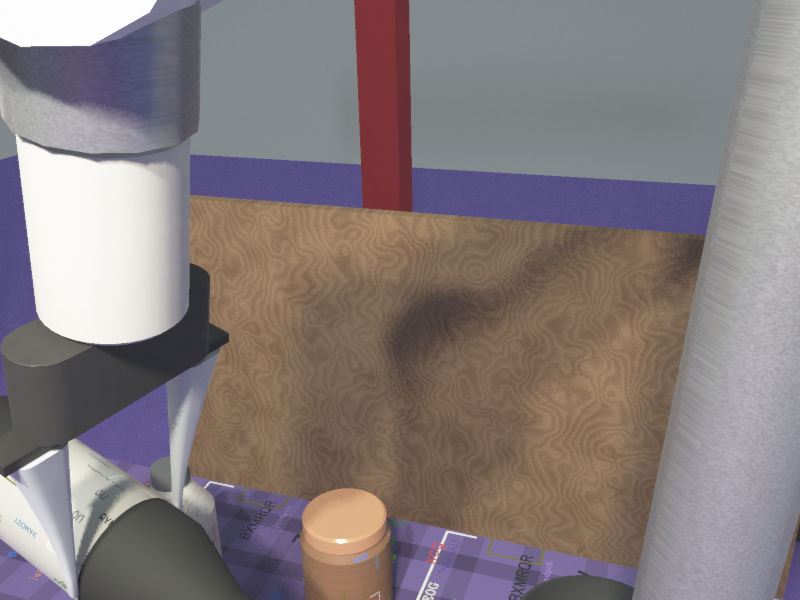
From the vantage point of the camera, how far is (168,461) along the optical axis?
0.619m

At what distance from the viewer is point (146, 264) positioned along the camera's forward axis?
0.897 feet

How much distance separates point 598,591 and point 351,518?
20.7 cm

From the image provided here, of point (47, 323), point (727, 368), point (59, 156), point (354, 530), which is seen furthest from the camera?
point (354, 530)

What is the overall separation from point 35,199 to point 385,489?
3.300ft

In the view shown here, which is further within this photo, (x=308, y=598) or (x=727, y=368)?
(x=308, y=598)

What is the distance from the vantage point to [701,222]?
399.6cm

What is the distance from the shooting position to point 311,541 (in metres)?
0.594

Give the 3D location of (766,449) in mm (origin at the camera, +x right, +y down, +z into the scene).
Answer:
(152, 62, 323)

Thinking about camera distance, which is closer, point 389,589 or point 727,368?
point 727,368

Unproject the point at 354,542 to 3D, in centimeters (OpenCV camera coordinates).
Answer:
(-3.4, 18.2, 58.3)

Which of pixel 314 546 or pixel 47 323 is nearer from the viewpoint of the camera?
pixel 47 323

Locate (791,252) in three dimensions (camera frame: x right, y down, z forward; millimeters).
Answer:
(147, -18, 292)

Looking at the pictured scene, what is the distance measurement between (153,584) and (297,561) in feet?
1.206

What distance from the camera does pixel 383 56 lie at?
3039 mm

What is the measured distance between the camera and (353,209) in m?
1.053

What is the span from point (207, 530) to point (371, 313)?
51.3cm

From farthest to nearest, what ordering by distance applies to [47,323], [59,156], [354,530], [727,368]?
[354,530] > [727,368] > [47,323] > [59,156]

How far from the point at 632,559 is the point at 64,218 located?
1.033 meters

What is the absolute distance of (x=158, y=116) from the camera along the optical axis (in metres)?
0.245

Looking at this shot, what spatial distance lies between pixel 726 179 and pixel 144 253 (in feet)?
0.735

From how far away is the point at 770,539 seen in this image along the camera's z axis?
342mm

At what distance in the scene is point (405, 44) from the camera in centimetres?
311.0
